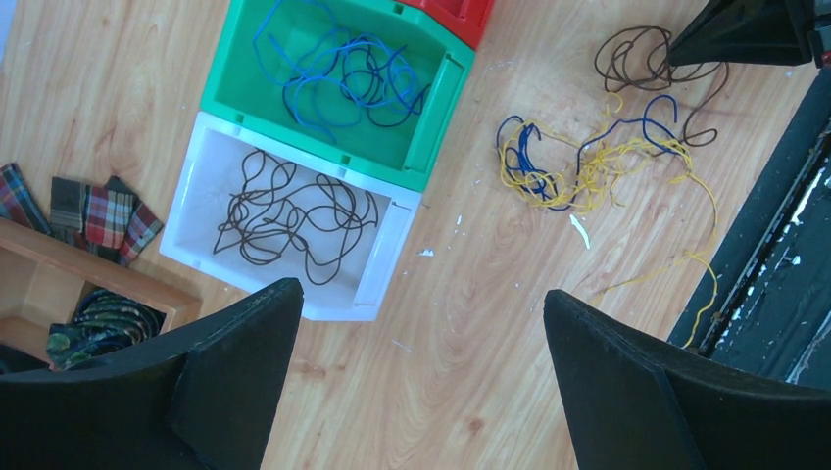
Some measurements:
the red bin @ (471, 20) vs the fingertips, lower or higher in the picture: higher
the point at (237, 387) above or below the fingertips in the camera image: below
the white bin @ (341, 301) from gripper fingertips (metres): 0.222
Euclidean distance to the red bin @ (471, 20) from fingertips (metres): 0.259
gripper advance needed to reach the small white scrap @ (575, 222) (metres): 0.170
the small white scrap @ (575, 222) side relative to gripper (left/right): right
